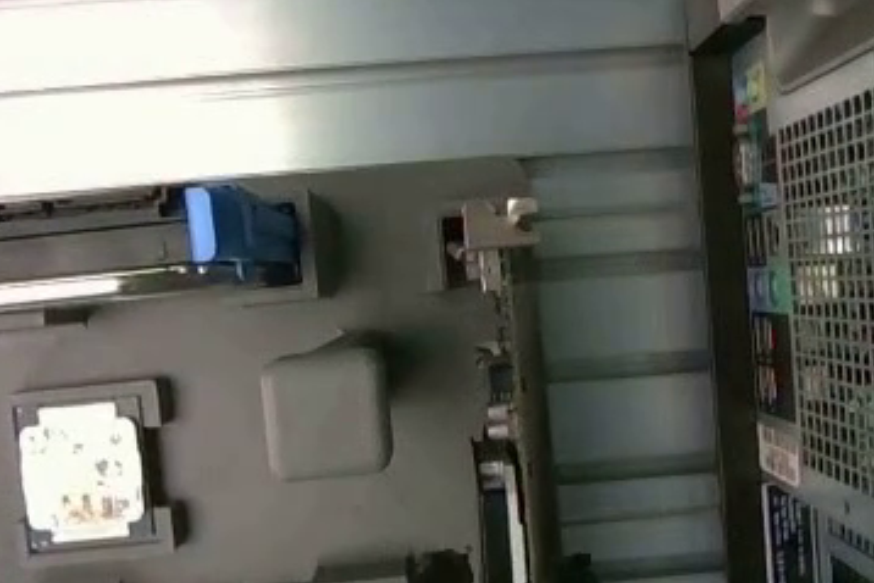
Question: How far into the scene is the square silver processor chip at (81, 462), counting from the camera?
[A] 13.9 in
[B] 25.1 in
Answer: [A] 13.9 in

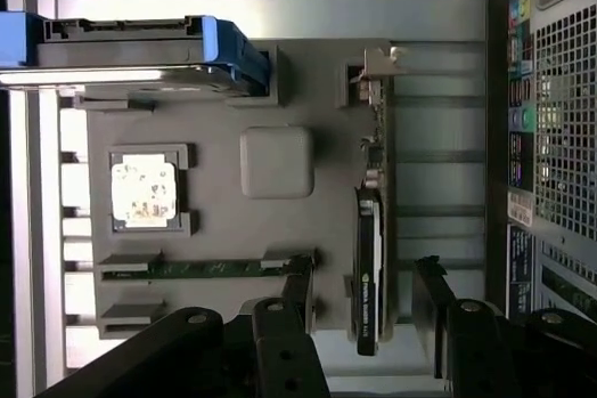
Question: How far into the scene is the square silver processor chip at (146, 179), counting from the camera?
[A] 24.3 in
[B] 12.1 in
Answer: [B] 12.1 in

